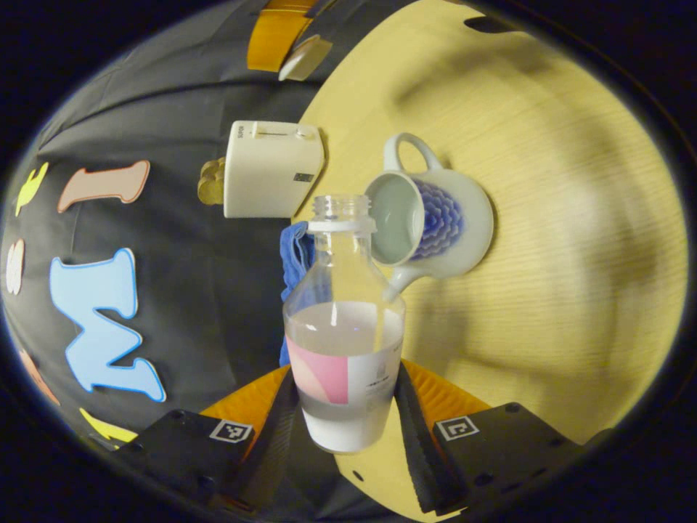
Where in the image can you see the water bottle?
(344, 327)

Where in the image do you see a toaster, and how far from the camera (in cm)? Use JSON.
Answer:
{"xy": [270, 168], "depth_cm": 30.1}

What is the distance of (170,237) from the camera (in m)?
0.376

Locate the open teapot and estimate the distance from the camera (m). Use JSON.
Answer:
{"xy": [433, 225], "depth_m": 0.114}

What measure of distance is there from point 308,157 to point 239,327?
37.9 centimetres

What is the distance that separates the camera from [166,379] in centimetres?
30.2

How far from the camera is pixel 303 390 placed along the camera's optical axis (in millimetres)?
101

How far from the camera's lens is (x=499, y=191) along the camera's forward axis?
13.3cm

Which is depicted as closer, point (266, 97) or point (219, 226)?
point (219, 226)

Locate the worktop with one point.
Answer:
[568, 240]

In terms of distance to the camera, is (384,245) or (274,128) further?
(274,128)

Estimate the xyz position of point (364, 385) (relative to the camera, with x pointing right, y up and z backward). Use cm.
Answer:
(0.7, -6.4, -9.2)

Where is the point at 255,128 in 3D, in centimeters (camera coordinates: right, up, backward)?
(-13.4, 22.1, -26.6)

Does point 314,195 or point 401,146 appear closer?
point 401,146

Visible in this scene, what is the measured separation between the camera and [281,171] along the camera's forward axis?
1.026 feet

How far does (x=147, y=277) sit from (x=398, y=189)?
0.486 m

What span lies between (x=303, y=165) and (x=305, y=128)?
78mm

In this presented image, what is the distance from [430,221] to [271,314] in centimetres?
42.2

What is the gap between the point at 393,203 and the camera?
0.146m

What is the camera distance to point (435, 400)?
0.276ft

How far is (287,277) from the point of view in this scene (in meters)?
0.439
